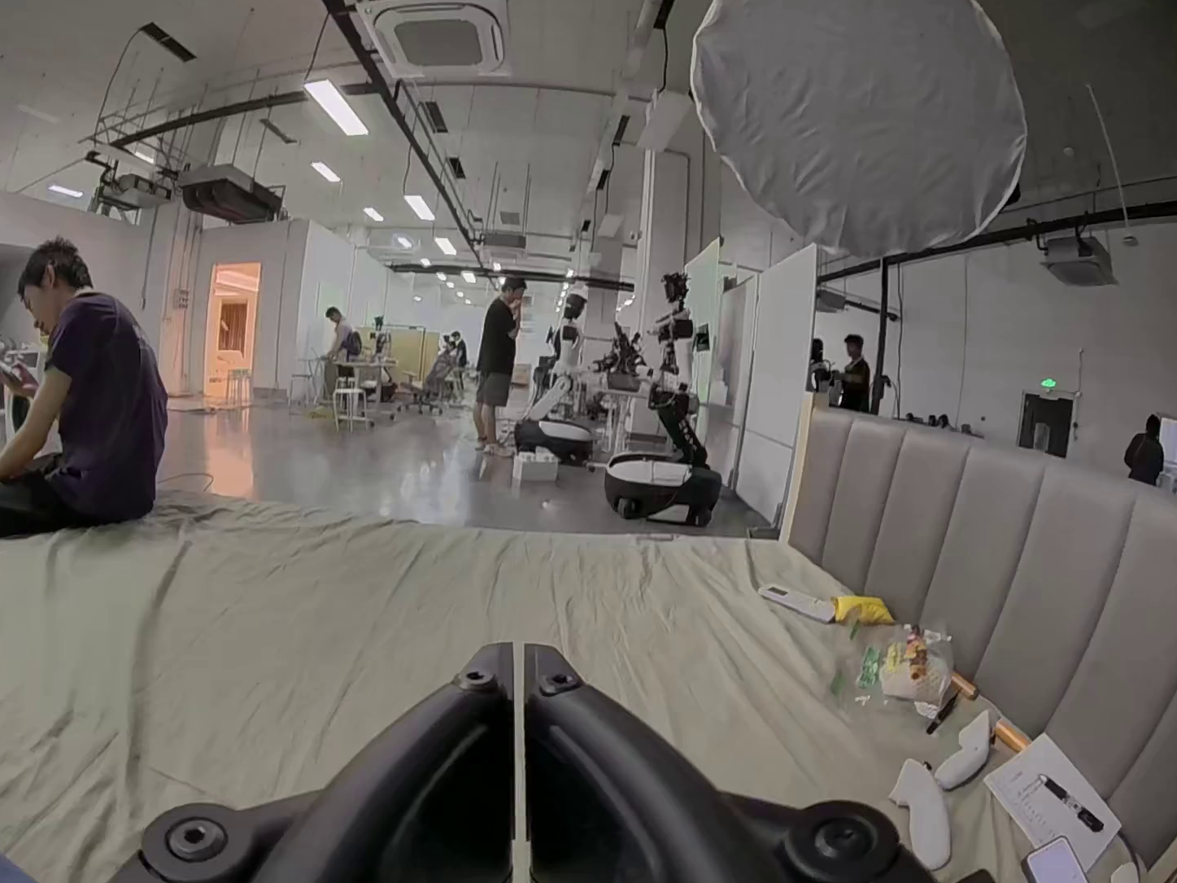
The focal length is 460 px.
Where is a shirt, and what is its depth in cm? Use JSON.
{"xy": [497, 354], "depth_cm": 416.0}
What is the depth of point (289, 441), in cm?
430.1
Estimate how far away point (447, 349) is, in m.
6.65
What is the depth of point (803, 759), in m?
0.36
